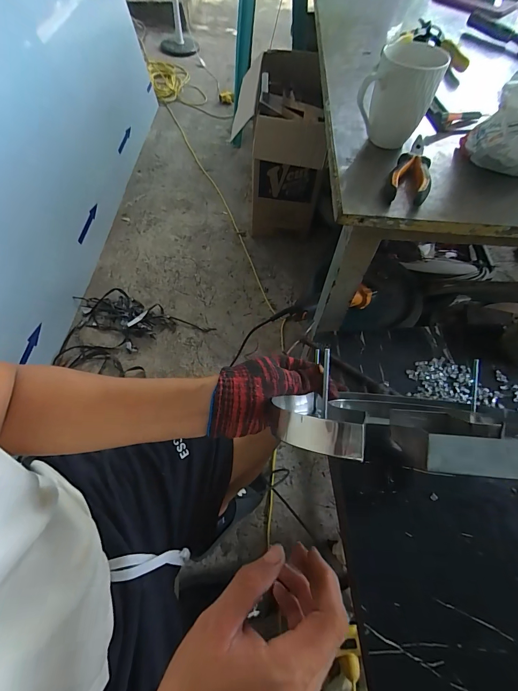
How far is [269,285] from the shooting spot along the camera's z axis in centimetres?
135.6

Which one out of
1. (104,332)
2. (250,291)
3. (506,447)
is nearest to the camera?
(506,447)

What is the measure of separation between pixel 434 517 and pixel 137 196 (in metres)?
1.673

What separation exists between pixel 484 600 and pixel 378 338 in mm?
341

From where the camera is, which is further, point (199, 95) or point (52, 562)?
point (199, 95)

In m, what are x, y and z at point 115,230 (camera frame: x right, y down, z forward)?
(-0.636, -0.511, 1.435)

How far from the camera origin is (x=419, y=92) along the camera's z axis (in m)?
0.423

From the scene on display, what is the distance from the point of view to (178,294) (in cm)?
127.9

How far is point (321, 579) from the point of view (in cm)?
22.4

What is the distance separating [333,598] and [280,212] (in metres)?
1.300

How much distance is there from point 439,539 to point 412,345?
0.267 m

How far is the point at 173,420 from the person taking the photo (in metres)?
0.330

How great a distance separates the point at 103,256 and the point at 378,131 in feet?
3.988

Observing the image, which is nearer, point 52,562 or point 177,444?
point 52,562

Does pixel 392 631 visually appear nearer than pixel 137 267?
Yes

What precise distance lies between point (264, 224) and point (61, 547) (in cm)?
128.6

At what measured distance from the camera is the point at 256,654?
0.644 feet

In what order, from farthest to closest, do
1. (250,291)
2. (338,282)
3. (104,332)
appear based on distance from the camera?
(250,291)
(104,332)
(338,282)

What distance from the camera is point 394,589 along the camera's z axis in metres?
0.367

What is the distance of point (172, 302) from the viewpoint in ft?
4.135

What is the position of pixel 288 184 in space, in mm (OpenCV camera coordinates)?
(114, -619, 1248)

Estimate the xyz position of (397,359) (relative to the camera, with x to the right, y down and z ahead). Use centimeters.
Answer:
(21.6, 2.2, 50.5)

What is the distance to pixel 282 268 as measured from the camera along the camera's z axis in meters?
1.400
